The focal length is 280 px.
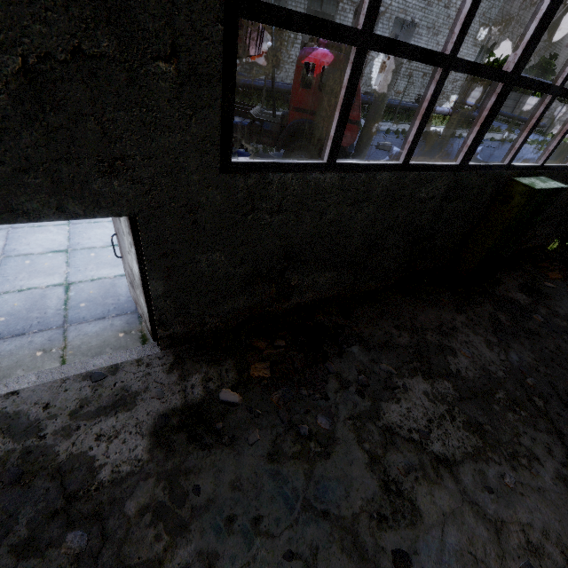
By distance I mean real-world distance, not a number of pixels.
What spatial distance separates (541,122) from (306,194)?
56.8 meters

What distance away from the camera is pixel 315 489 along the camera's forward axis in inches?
126

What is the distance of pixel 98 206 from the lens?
8.29 ft

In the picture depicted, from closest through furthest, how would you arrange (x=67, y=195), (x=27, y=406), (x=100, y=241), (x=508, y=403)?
(x=67, y=195) < (x=27, y=406) < (x=508, y=403) < (x=100, y=241)

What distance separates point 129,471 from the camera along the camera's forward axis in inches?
119

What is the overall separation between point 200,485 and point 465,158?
5.79m

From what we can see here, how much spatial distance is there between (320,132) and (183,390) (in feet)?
28.5

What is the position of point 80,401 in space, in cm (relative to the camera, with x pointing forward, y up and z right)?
(346, -143, -248)

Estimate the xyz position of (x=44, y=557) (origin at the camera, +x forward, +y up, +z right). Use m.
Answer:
(2.47, -2.38, -2.08)

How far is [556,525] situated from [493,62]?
217 feet

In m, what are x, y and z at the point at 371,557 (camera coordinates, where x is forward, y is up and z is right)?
(2.84, -2.74, 0.88)

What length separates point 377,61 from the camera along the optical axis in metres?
26.9

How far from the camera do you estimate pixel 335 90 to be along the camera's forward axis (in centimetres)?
1059

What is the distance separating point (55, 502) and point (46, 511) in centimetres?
8

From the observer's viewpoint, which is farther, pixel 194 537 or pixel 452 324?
pixel 452 324

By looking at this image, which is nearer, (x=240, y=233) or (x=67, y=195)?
(x=67, y=195)

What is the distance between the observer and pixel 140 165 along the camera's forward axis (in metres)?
2.47

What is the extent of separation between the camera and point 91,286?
4977 millimetres

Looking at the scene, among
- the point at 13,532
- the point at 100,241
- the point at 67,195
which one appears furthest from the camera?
the point at 100,241

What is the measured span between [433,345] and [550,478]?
219 centimetres

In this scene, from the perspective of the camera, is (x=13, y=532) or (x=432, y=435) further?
(x=432, y=435)

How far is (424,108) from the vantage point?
3514 mm

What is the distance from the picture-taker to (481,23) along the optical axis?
29.2 metres
